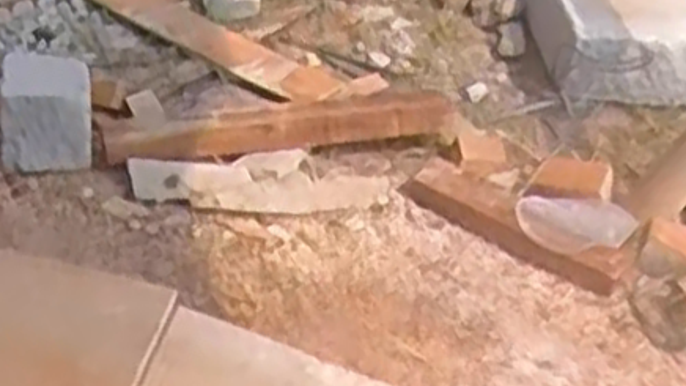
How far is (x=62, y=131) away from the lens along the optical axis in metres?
1.17

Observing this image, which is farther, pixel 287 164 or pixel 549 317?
pixel 287 164

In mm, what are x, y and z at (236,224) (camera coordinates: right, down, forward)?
(-111, 33, 1161)

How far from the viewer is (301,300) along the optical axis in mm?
1075

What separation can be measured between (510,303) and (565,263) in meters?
0.09

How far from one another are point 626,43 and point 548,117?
13.0cm

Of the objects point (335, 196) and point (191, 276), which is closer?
point (191, 276)

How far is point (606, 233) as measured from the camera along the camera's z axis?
1177mm

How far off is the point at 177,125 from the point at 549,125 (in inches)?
18.99

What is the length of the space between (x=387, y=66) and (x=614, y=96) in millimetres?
292

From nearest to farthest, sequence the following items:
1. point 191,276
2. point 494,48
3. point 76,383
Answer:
point 76,383 → point 191,276 → point 494,48

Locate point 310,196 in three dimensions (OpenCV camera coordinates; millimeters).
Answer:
(-36, 3, 1229)

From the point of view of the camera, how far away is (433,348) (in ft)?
3.31

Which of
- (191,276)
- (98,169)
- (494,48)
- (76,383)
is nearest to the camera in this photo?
(76,383)

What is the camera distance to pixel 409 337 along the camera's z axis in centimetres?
101.5

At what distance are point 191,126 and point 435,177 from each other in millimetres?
280

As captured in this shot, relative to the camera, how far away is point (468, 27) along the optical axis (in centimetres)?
157.7

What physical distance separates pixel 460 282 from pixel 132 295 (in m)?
0.56

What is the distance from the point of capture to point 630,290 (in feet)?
3.81

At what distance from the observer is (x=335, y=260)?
114.0 cm

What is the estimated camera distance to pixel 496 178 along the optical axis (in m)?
1.28

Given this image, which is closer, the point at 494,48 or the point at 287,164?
the point at 287,164

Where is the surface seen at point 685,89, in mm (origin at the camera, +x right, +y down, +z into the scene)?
(428, -131, 1430)
